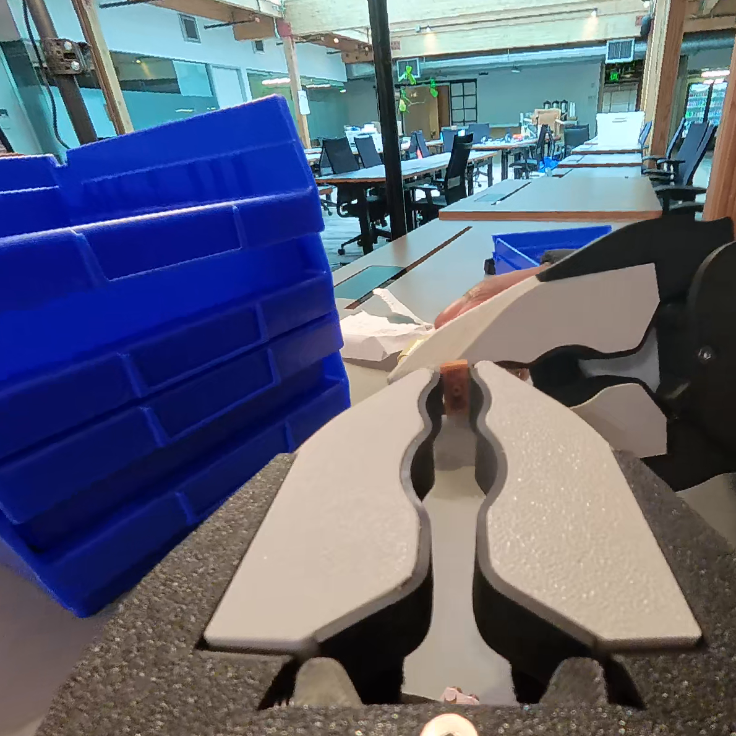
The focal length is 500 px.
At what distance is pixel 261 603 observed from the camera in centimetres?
6.9

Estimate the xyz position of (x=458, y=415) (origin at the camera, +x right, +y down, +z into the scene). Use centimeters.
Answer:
(2.7, 1.5, 14.2)

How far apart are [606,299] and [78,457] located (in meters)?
0.22

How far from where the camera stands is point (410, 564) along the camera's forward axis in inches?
2.80

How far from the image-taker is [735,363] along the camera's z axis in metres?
0.15

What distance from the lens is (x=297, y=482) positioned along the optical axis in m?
0.09

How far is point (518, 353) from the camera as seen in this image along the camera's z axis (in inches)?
5.84

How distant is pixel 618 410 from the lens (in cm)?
15.2

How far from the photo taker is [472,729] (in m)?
0.05

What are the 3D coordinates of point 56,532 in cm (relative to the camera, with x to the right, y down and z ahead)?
(-13.4, 7.6, 24.4)

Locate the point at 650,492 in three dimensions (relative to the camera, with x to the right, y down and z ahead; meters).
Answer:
(0.049, 0.022, 0.077)

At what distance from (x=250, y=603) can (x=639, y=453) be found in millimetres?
136

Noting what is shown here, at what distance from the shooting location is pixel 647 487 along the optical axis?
7.8 centimetres

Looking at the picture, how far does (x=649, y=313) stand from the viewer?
15.1 cm
